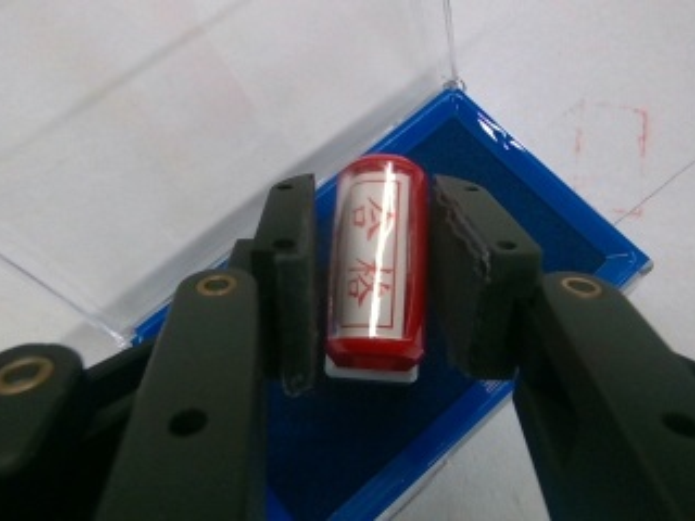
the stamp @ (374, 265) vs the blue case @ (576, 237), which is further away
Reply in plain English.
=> I think the blue case.
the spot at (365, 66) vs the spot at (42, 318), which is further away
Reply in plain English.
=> I think the spot at (365, 66).
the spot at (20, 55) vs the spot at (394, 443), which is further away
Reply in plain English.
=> I think the spot at (20, 55).
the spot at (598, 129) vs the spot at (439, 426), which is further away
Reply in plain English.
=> I think the spot at (598, 129).
